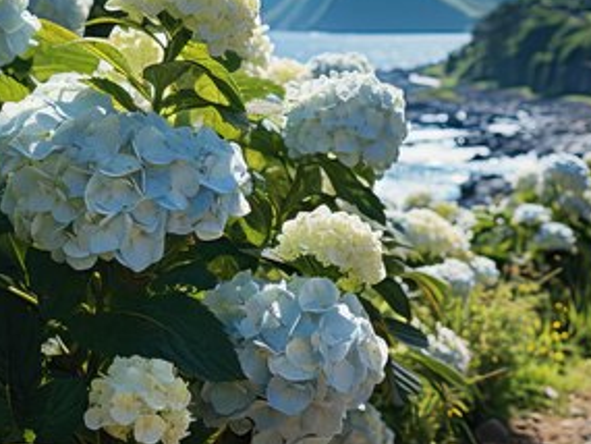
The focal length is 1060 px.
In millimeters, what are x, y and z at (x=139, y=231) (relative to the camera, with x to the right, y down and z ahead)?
(-257, 15, 1778)

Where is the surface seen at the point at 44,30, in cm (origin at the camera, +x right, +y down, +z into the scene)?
(-58, -44, 249)

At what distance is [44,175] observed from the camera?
183 centimetres

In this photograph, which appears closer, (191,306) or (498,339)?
(191,306)

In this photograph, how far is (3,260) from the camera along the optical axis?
197 centimetres

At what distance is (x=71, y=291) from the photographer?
1.87 m

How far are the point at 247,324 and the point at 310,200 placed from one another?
0.83 metres

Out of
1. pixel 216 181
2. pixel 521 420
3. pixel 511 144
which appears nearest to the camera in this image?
pixel 216 181

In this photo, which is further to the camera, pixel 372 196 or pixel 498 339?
pixel 498 339

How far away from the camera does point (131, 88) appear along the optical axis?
2.23m

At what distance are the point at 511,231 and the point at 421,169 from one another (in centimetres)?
3769

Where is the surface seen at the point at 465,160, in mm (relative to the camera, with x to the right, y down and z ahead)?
(8223, -2958, 50690)

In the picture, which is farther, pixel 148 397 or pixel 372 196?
pixel 372 196

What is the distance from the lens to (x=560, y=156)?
724cm

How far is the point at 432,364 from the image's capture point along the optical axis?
115 inches

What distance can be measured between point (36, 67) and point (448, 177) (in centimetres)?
3915

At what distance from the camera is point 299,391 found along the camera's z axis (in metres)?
2.04

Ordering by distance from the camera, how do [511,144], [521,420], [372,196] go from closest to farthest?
[372,196] < [521,420] < [511,144]

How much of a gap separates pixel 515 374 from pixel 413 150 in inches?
1899

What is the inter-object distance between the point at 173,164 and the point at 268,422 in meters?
0.59

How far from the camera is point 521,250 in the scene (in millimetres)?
6910

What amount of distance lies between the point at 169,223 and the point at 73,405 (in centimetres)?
34

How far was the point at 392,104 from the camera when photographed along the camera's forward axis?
9.07ft
